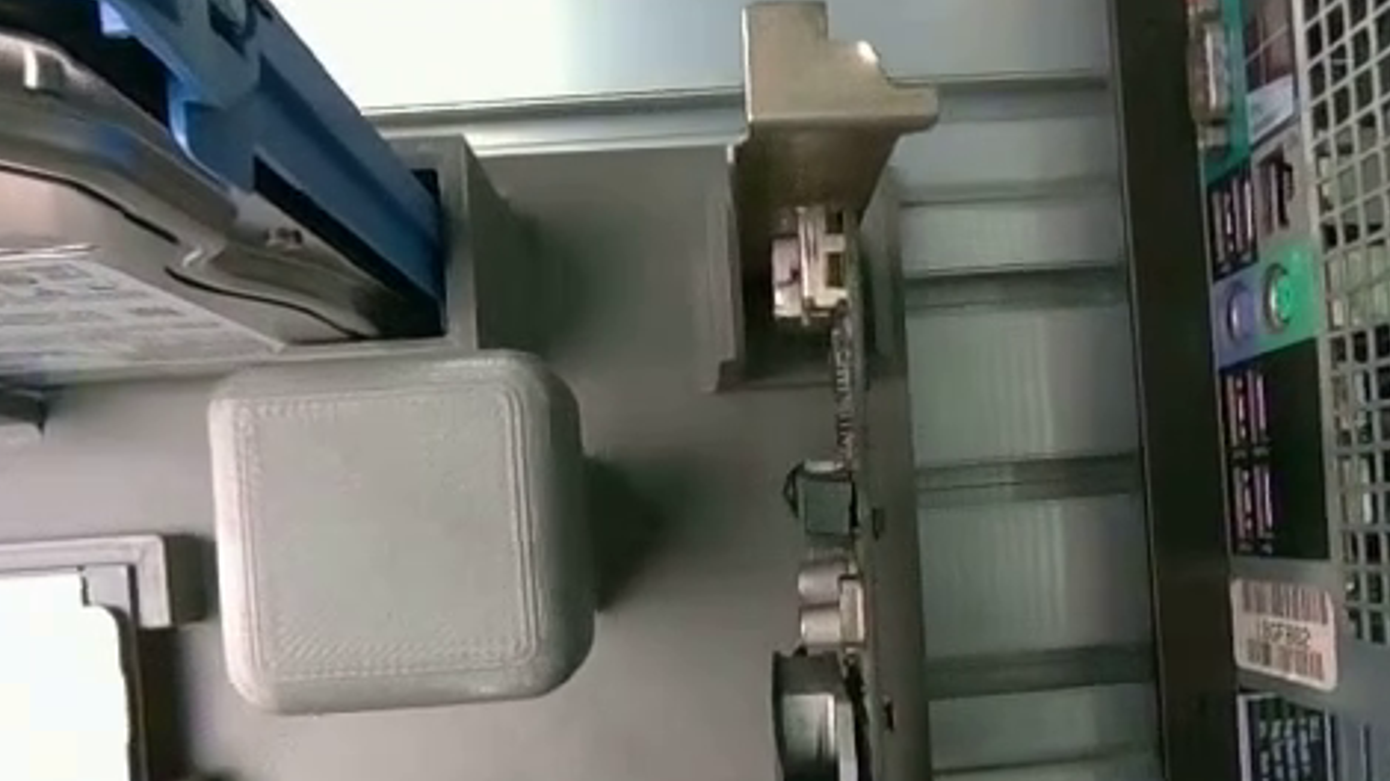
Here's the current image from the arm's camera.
<question>For a grab at the centre of this view, which way would the grab be too far relative to the blue bracket, right or left?</question>
<answer>Right</answer>
<question>Making a two-panel strip of the grey block at (403, 525) and the gpu arranged as they are in the photo, which panel goes on the right, the gpu or the grey block at (403, 525)?</question>
<answer>The gpu</answer>
<question>Suppose someone at the camera is told the gpu is rightward of the blue bracket. Were they told the truth?</question>
<answer>Yes</answer>
<question>Suppose one were moved onto the camera's line of sight to the other, both keeping their distances. Which of the gpu or the blue bracket would do the blocking?</question>
<answer>The blue bracket</answer>
<question>With the gripper at the image centre, which of its sides is less likely to bump the grey block at (403, 525), right or left?</question>
<answer>Right</answer>
<question>If the image is revealed gradually from the bottom up, which of the blue bracket or the gpu appears last?</question>
<answer>The blue bracket</answer>
